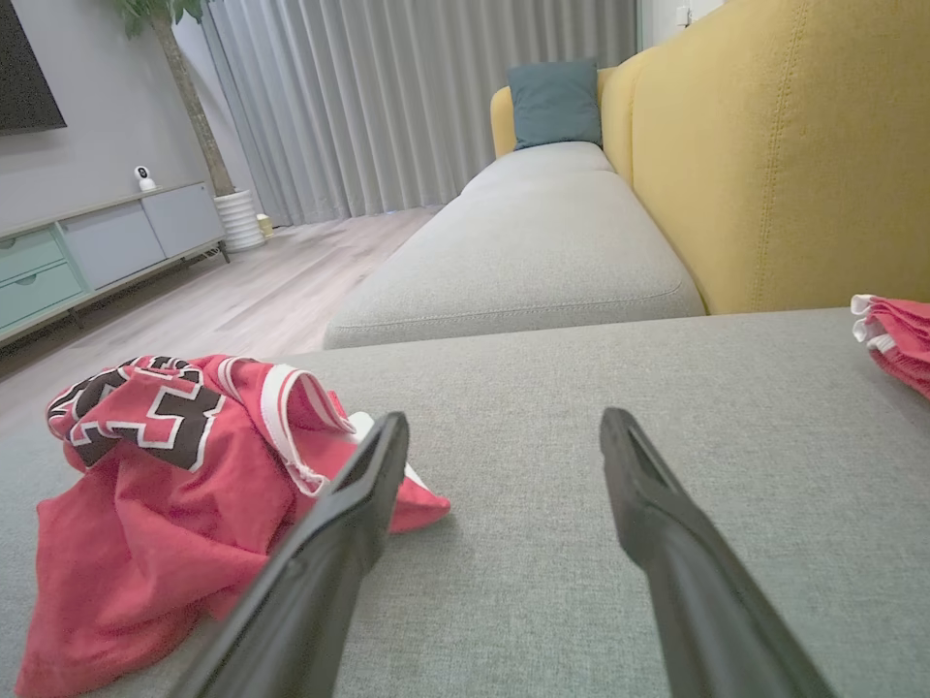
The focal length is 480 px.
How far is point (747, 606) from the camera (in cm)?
6.2
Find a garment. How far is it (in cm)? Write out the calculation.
Position in the image: (168, 466)
Opposite edges: (177, 644), (210, 356)
Span in the image = √((210 - 177)² + (644 - 356)²) = 290 px
Physical span ≈ 14.9 cm
Distance = focal length × physical span / span in the image = 480 × 14.9 / 290 = 24.7 cm
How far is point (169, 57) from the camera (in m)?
2.82
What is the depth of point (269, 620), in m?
0.06
